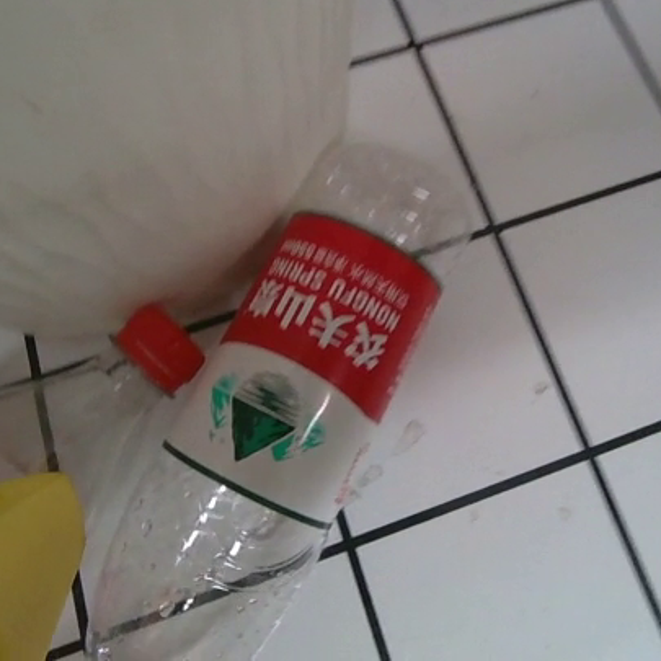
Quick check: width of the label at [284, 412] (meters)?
0.057 m
